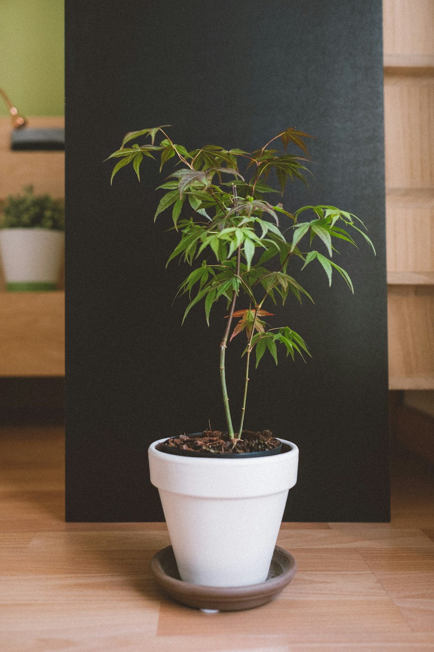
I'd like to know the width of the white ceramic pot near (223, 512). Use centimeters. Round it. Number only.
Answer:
13
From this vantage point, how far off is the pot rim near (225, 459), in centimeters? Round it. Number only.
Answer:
69
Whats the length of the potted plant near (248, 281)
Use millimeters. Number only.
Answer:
442
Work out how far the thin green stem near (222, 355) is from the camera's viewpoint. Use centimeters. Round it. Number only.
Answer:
75
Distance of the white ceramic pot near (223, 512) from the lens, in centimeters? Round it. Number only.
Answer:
69
